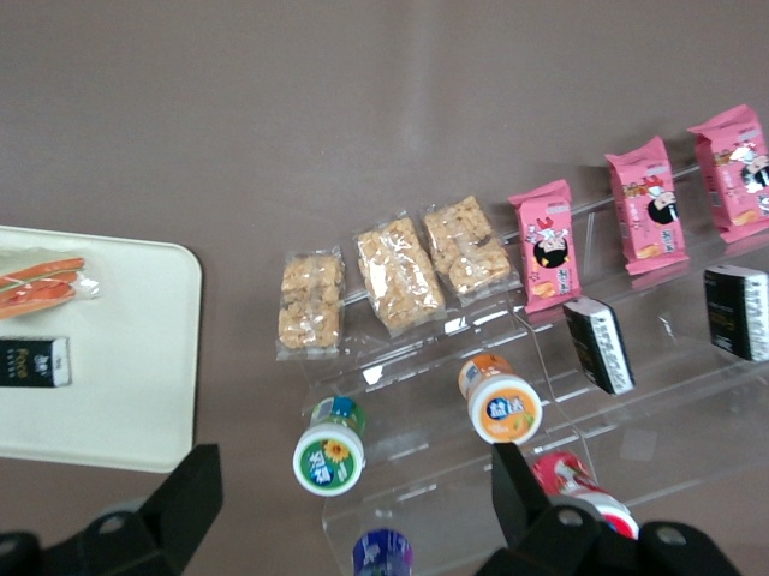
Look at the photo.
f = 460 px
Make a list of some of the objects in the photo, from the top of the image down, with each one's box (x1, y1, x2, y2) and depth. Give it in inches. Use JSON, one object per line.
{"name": "pink snack packet", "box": [688, 104, 769, 242], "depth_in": 17.0}
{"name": "pink snack packet", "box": [606, 137, 688, 275], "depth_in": 17.1}
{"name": "clear plastic display rack", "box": [303, 169, 769, 575], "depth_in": 20.5}
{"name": "pink snack packet", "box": [508, 180, 582, 313], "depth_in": 17.3}
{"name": "white tray", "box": [0, 227, 202, 472], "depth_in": 20.8}
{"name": "black small box", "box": [704, 265, 769, 361], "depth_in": 14.9}
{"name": "black small box", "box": [562, 296, 634, 395], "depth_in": 14.8}
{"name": "black small box", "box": [0, 337, 71, 388], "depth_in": 19.5}
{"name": "orange white bottle", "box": [458, 354, 542, 445], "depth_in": 14.0}

